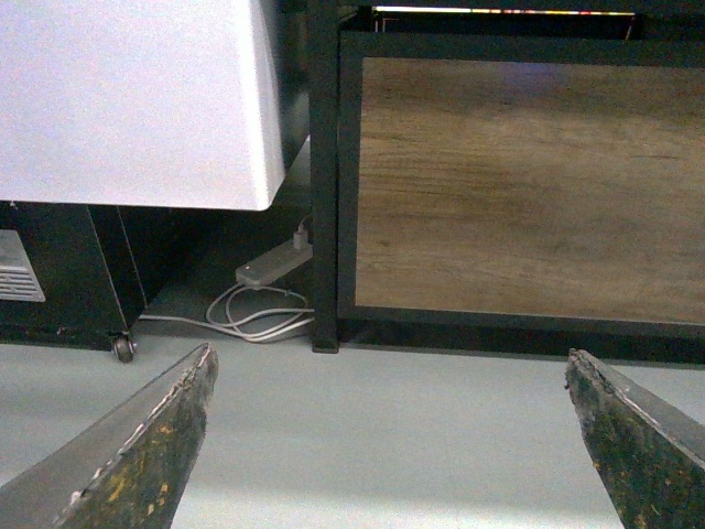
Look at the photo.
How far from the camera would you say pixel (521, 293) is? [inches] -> 28.9 in
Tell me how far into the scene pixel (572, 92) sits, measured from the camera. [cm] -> 57.2 cm
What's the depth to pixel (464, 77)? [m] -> 0.573 m
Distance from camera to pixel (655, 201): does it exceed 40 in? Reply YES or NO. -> NO
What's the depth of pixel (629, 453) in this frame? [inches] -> 3.1 in
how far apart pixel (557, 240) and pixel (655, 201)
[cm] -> 14.4 cm
